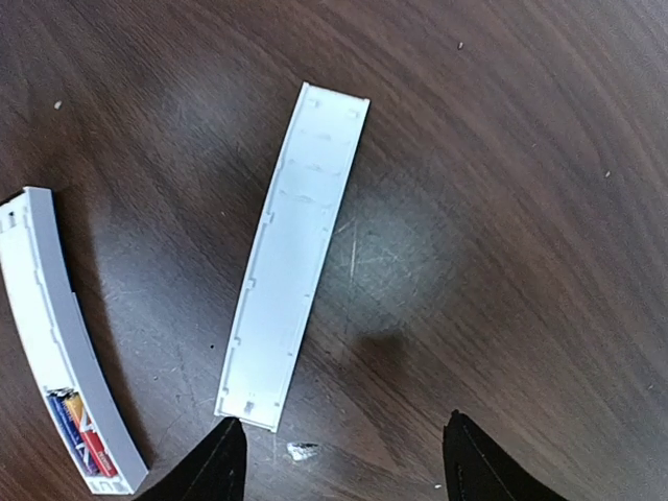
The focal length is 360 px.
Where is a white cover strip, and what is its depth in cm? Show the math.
Position in the image: (314, 164)
Endpoints: (253, 246), (321, 265)
Size in the image = sqrt((321 - 253)^2 + (265 - 246)^2) = 71 px
True size: about 2.9 cm
Distance from the camera = focal length * true size / size in the image = 360 * 2.9 / 71 = 14.7 cm
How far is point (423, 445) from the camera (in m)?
0.151
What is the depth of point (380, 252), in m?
0.146
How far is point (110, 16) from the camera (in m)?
0.132
